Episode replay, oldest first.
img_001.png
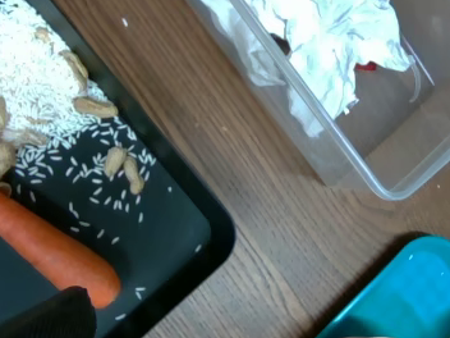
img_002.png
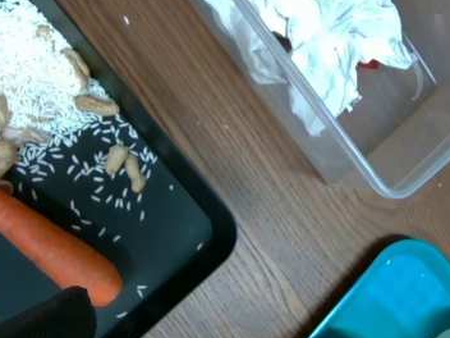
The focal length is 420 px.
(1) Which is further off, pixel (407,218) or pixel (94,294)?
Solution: pixel (407,218)
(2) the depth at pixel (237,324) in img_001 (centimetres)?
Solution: 33.3
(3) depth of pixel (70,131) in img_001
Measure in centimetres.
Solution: 31.8
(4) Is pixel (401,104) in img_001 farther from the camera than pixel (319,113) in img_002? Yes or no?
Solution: yes
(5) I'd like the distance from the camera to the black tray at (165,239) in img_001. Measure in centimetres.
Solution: 32.6
